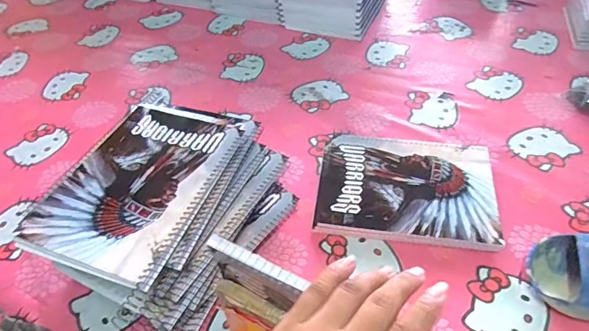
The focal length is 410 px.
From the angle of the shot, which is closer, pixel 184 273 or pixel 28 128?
pixel 184 273

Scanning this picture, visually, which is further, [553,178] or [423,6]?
[423,6]

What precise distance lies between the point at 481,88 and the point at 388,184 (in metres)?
0.265

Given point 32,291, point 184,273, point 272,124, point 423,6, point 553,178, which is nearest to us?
point 184,273

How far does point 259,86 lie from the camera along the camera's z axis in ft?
2.211

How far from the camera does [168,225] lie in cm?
38.5

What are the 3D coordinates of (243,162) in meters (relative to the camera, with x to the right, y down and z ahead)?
(-0.057, -0.003, 0.457)

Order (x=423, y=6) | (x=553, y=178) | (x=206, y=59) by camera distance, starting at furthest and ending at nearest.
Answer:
(x=423, y=6) → (x=206, y=59) → (x=553, y=178)

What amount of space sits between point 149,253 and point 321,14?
0.548m

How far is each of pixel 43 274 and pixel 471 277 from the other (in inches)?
18.29

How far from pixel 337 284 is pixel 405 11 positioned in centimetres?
69.0

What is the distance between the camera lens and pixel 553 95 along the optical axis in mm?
615

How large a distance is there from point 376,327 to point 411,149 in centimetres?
33.4

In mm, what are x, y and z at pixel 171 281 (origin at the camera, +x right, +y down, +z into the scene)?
(-109, 103, 369)

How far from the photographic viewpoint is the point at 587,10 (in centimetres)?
66.8

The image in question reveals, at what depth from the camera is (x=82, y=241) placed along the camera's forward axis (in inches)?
14.78

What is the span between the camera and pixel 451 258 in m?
0.446

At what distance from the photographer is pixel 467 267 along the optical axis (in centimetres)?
43.9

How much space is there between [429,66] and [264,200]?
388mm

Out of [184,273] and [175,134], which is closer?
[184,273]

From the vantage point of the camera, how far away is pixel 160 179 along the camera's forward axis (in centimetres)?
42.5

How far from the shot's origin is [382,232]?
45.7 cm

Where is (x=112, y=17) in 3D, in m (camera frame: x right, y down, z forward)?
(-0.380, -0.309, 0.855)
